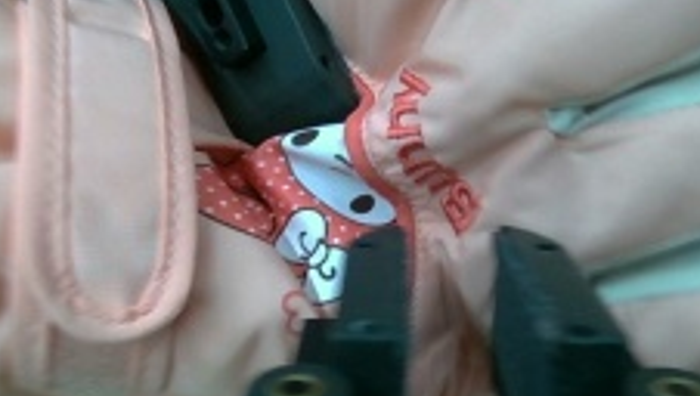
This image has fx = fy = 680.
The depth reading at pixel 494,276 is 90 mm.
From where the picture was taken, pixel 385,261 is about 82 mm away.
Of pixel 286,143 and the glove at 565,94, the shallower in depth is the glove at 565,94.
